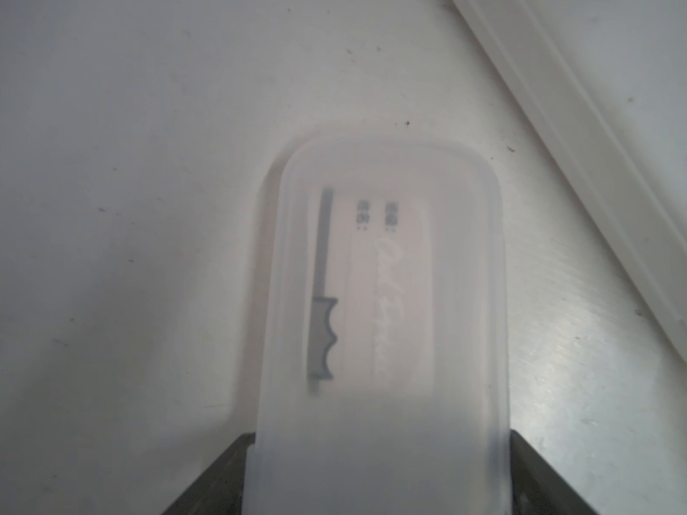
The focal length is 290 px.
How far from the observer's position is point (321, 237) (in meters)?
0.111

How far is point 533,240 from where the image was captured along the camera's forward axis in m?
0.111

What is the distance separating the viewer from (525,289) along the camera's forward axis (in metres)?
0.109

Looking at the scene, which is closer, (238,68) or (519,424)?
(519,424)

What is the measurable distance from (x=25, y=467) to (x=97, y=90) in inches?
5.52

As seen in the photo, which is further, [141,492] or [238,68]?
[238,68]

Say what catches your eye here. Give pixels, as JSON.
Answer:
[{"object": "frosted translucent pencil case", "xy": [386, 311]}]

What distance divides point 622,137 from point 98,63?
20.6 centimetres

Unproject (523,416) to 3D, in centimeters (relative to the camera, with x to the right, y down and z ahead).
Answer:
(6.7, 5.6, 10.5)

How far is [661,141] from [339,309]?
0.377 feet

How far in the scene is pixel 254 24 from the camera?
129 millimetres

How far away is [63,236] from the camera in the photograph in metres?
0.117

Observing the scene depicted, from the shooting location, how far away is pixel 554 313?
0.108 m

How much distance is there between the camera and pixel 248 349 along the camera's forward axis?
11.0cm

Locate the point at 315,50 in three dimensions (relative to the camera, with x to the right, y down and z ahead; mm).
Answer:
(-12, -84, 126)

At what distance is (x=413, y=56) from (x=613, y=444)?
0.533ft

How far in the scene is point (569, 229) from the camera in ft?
0.365

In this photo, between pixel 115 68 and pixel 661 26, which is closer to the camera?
pixel 661 26
